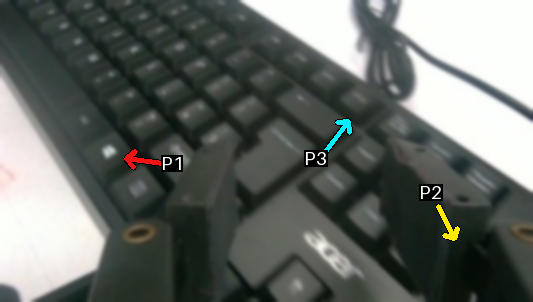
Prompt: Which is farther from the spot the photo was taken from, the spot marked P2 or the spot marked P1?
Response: The spot marked P1

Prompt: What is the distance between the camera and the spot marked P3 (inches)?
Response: Around 6.5 inches

